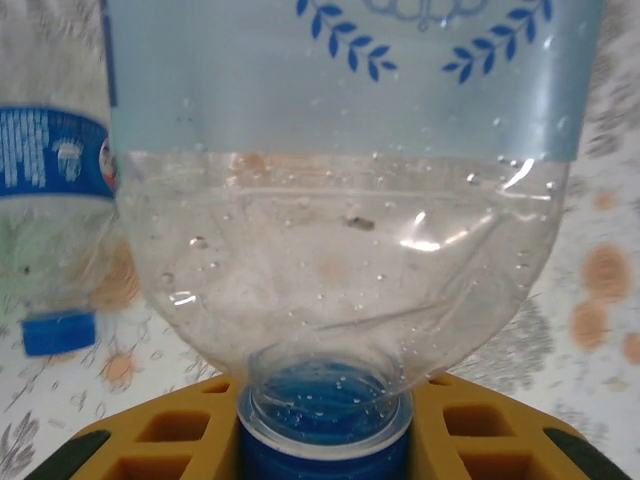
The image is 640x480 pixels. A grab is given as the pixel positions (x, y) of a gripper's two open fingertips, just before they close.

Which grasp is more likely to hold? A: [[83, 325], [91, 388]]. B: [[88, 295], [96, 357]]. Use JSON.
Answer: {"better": "B", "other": "finger_hits_object"}

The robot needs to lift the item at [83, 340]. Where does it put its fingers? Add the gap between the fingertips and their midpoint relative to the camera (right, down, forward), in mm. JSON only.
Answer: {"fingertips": [[78, 289], [81, 369]], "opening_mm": 42, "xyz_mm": [-125, 47, 207]}

